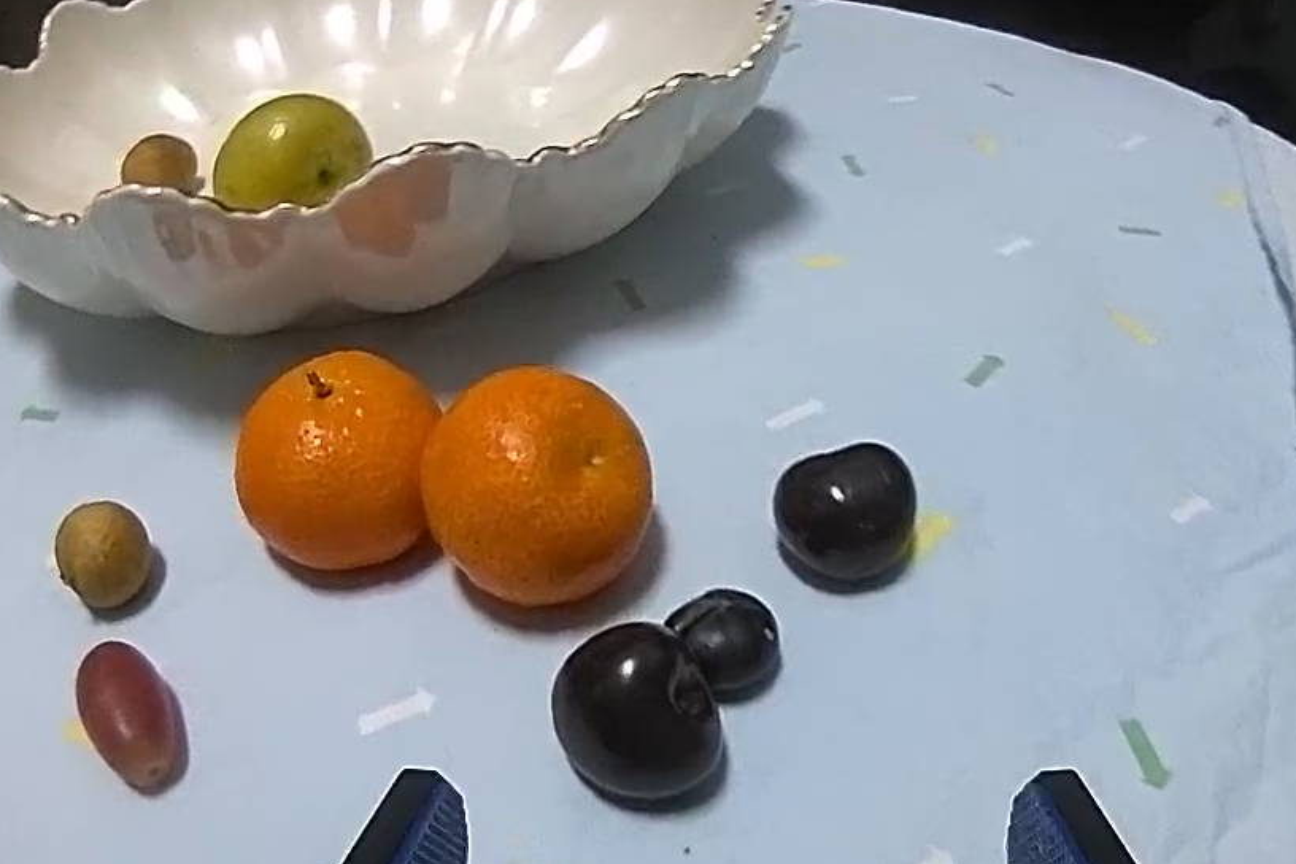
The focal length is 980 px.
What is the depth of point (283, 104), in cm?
23.4
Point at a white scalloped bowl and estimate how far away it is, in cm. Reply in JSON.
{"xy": [532, 80], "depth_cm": 34.8}
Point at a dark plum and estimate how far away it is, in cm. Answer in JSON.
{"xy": [842, 509], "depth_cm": 18.4}
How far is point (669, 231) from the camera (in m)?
0.288
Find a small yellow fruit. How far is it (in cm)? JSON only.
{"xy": [100, 551], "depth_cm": 16.9}
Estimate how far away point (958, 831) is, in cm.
15.6
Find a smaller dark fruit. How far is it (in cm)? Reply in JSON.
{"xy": [726, 631], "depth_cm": 17.0}
